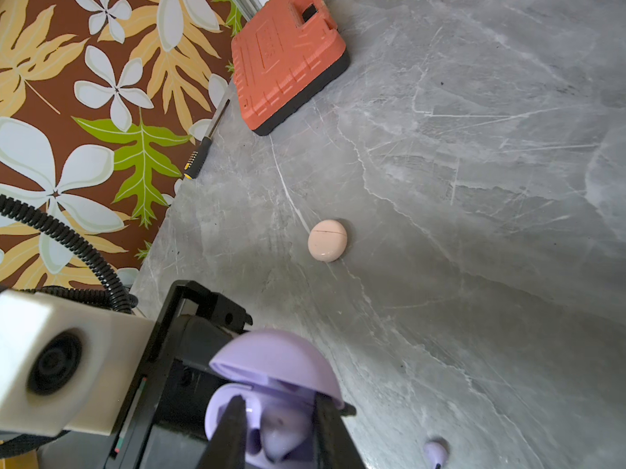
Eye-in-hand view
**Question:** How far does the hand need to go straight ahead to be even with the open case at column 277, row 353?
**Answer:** 1.1 cm

